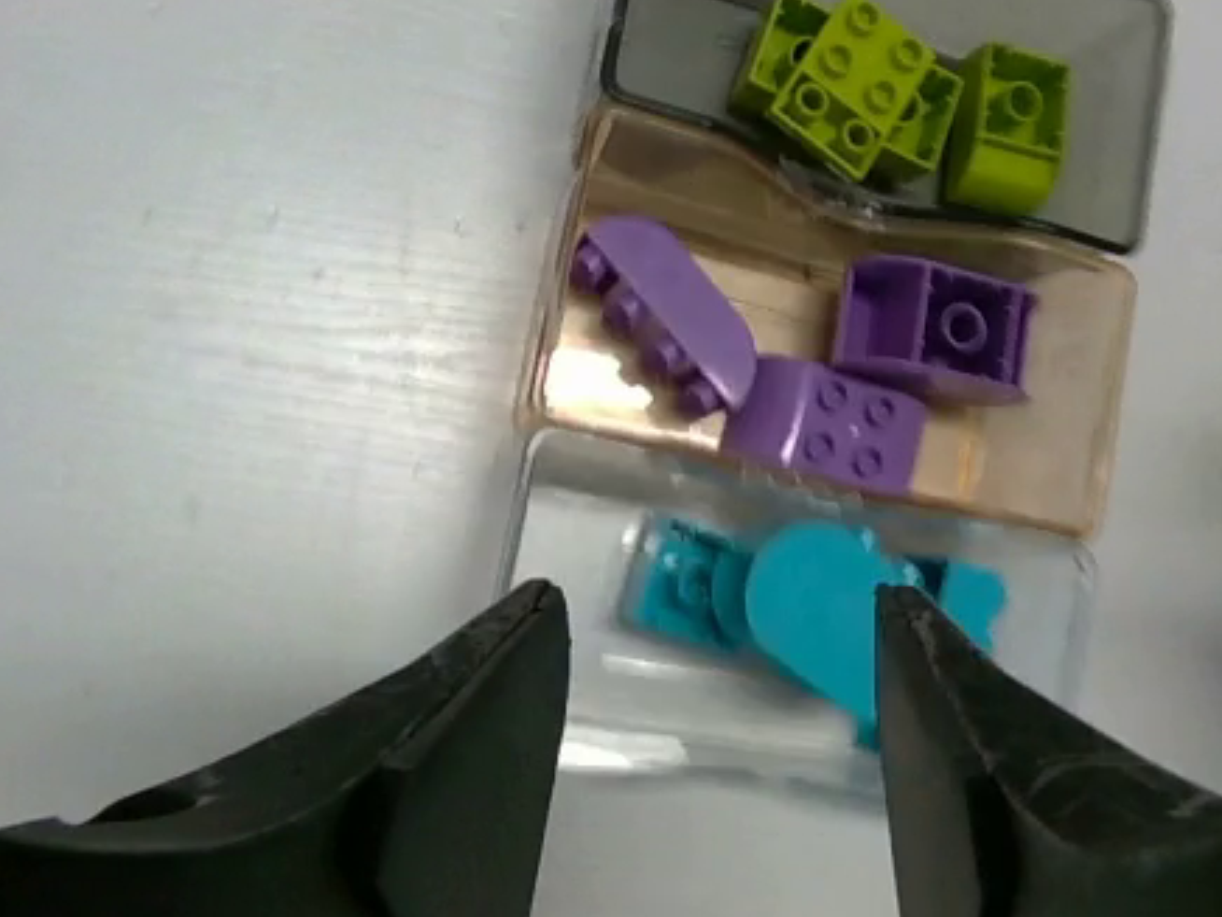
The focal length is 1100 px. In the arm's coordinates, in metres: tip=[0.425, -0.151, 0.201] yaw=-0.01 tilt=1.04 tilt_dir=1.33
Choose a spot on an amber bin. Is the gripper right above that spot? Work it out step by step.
Amber bin: pixel (1032, 461)
Where the gripper would land: (507, 607)
Offset right in the image ≈ 0.151 m
Offset up in the image ≈ 0.046 m
Image right, in the arm's axes = (cos(yaw), sin(yaw)) = (cos(-0.01), sin(-0.01)) = (1.000, -0.010)
Image up, in the arm's axes = (-sin(yaw), cos(yaw)) = (0.010, 1.000)
Move = offset right × image right + offset up × image up = 0.151 × (1.000, -0.010) + 0.046 × (0.010, 1.000) = (0.151, 0.044) m
Target = tip + move = (0.425, -0.151) + (0.151, 0.044) = (0.576, -0.107) m
Distance to move = √(0.151² + 0.044²) = 0.157 m
Lined up (within 0.02 m)? 0.157 ≥ 0.02, so no
